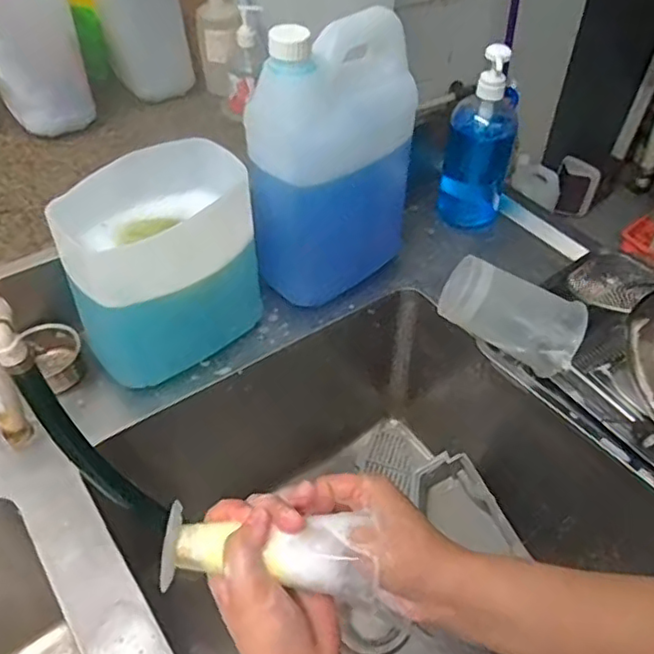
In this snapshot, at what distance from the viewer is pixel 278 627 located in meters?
0.349

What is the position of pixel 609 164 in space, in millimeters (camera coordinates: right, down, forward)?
(1121, -644, 2412)

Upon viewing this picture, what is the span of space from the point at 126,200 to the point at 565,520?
0.659 meters

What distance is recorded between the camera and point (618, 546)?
2.415 feet

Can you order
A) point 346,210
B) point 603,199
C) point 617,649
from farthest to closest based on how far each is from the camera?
point 603,199 > point 346,210 > point 617,649

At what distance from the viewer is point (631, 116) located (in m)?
2.276

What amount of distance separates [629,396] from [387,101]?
39.3 centimetres

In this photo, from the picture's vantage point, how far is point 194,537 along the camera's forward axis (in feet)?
1.226

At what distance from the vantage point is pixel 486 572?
0.369 metres

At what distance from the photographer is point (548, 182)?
207.5 centimetres

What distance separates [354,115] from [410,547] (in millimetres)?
426

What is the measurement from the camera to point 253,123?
2.084 feet

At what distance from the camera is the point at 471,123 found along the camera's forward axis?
32.43 inches

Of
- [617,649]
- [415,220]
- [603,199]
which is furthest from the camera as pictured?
[603,199]

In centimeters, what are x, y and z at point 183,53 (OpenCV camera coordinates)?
(-23.9, -45.9, 106.6)

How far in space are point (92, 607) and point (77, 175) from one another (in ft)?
2.091

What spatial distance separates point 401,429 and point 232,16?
2.413ft

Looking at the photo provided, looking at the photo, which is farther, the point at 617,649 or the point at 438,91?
the point at 438,91

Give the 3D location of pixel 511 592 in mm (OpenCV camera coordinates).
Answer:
(110, 157, 364)

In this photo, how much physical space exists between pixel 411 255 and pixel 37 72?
61.8cm

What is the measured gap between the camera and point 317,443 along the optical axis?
108.3cm

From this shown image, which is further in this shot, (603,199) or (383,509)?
(603,199)

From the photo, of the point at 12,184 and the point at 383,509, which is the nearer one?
the point at 383,509
